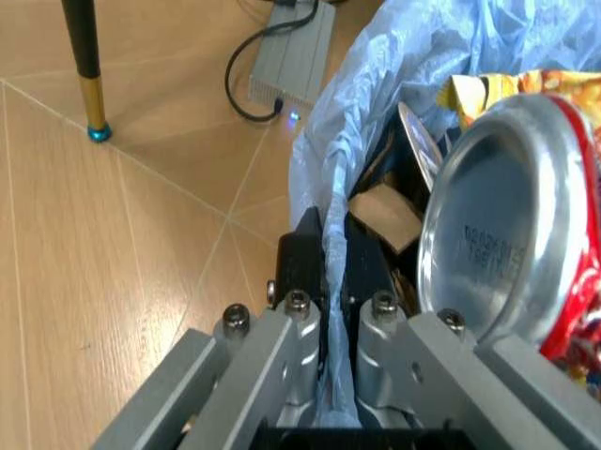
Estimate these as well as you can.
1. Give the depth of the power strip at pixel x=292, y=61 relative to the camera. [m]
0.61
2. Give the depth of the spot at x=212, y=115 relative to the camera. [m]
0.56
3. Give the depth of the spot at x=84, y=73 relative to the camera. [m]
0.40
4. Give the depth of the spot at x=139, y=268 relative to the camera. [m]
0.44
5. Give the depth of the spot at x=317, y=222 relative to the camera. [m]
0.12
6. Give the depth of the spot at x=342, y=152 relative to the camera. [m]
0.13
